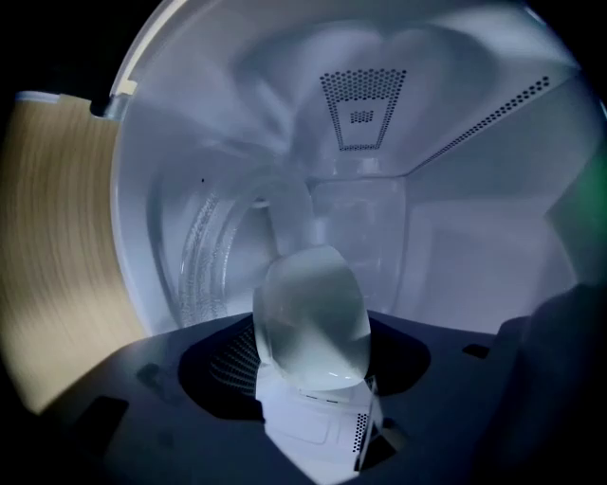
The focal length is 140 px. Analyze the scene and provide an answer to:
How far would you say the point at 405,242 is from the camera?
9.15 inches

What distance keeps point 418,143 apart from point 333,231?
202 millimetres

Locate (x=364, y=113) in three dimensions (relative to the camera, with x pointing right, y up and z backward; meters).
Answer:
(0.053, 0.113, -0.096)

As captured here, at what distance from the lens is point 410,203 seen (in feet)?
0.696

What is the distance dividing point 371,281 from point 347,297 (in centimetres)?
25.5

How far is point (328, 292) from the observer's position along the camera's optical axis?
0.065 metres

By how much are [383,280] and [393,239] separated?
8.9 cm

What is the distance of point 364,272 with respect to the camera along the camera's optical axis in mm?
282

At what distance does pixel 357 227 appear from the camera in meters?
0.270

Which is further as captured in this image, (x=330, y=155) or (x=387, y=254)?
(x=387, y=254)

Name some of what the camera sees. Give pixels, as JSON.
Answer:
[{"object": "clear glass bowl", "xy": [313, 317]}]

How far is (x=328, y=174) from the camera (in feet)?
0.748

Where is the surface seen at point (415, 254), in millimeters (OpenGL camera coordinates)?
(184, -23, -202)

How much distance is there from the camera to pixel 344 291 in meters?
0.064

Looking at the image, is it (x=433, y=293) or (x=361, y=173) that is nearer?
(x=433, y=293)

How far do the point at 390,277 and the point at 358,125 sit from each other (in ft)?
0.883

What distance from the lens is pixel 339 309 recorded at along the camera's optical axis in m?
0.061
